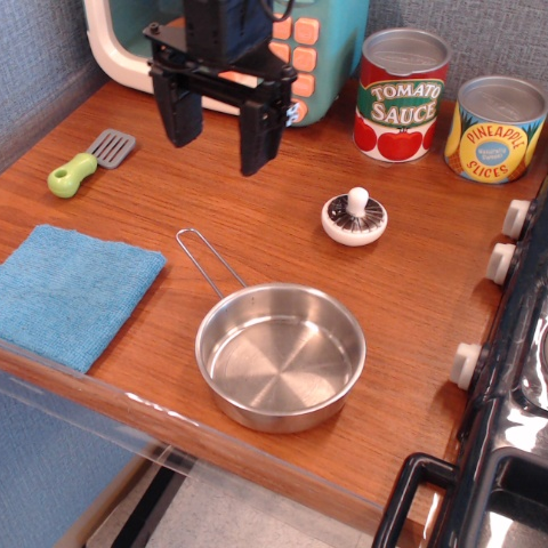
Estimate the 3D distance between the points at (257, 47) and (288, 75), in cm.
3.7
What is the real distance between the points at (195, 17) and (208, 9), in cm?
1.1
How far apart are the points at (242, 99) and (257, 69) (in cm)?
2.5
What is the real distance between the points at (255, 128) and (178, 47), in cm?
6.4
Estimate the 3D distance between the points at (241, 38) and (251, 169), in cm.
7.2
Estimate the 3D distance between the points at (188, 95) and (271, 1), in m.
0.077
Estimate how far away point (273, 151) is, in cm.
41.3
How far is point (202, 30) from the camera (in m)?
0.366
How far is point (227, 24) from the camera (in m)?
0.358
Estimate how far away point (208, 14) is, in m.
0.357
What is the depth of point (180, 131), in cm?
42.9
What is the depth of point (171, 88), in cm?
40.6
